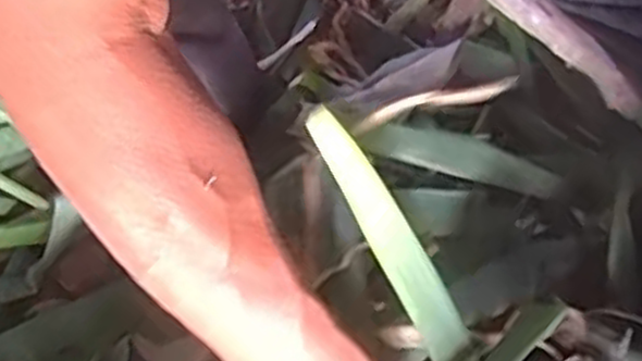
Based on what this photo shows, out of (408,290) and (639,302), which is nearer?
(408,290)

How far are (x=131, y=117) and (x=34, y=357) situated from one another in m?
0.42

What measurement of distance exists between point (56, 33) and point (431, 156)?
0.36m

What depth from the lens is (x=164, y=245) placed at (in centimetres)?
36.1

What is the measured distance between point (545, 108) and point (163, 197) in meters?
0.44

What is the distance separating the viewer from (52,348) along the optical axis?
2.247 feet

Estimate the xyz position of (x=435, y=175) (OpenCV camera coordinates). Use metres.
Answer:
(0.086, -0.004, 0.621)

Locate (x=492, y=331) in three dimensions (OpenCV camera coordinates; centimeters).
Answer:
(11.4, 10.0, 54.9)

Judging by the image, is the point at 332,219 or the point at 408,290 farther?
the point at 332,219

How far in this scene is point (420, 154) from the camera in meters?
0.62

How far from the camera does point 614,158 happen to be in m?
0.68

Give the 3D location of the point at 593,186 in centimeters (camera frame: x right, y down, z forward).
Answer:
(22.7, 0.5, 68.4)

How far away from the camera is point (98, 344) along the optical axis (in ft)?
2.28

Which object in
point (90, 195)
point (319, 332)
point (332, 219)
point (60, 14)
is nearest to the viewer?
point (60, 14)

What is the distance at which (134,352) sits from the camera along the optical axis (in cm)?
67.0

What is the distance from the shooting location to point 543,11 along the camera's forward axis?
0.54 m

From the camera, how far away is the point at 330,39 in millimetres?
799

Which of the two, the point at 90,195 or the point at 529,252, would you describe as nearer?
the point at 90,195

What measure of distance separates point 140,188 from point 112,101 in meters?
0.04

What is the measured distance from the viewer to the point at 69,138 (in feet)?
1.10

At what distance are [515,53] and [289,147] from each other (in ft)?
0.70

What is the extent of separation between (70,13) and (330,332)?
0.19m

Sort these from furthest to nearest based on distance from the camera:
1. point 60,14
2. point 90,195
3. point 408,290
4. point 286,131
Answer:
point 286,131, point 408,290, point 90,195, point 60,14
